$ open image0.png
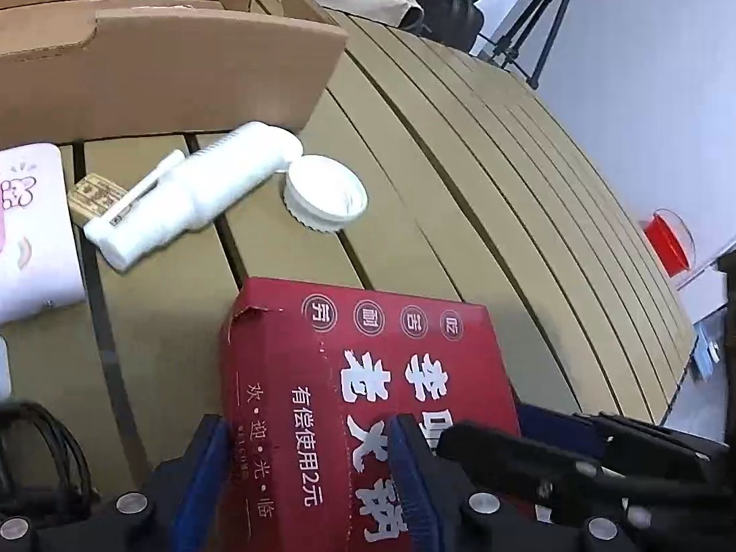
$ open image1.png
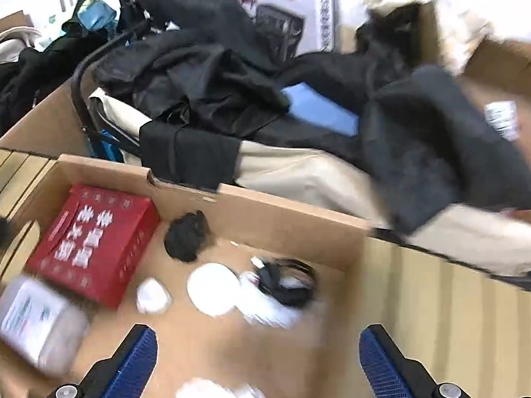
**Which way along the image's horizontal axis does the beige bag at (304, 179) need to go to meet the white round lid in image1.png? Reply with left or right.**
left

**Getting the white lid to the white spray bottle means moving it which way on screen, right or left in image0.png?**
left

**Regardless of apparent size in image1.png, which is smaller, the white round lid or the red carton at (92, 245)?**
white round lid

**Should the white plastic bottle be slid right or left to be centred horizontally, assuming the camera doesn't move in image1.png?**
right

